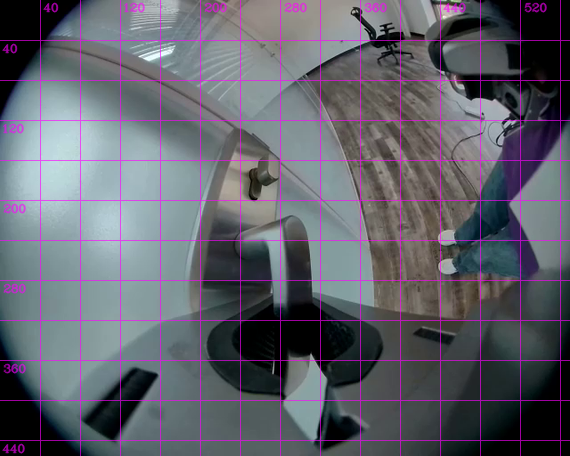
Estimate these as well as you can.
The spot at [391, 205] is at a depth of 551 millimeters.
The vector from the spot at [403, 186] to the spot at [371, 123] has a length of 720 millimeters.
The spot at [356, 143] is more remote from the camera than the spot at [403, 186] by 315 millimeters.
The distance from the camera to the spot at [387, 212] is 553 millimeters.
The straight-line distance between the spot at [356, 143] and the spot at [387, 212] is 635 millimeters.
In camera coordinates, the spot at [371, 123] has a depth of 826 millimeters.
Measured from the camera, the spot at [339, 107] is 1244 millimeters away.
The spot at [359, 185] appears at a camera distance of 716 millimeters.
